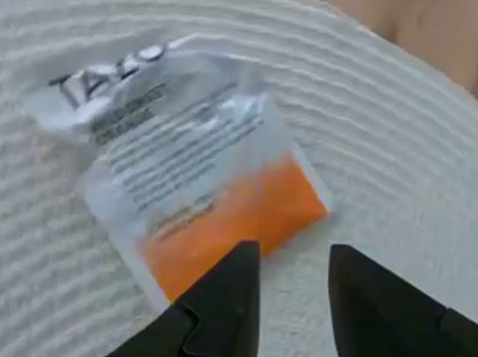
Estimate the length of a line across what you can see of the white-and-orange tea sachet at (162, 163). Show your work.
Physical size ~ 6.6 cm
Opposite edges: (89, 210), (270, 97)
Apparent size = sqrt((270 - 89)**2 + (210 - 97)**2) = 213 px
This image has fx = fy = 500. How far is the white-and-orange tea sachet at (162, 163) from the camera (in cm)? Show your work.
Distance = focal length * physical size / apparent size = 500 * 6.6 / 213 = 15.5 cm
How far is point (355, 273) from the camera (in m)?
0.087
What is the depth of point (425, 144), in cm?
17.8
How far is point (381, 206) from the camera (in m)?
0.168
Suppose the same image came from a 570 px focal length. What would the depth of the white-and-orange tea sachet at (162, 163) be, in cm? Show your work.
Distance = focal length * physical size / apparent size = 570 * 6.6 / 213 = 17.7 cm
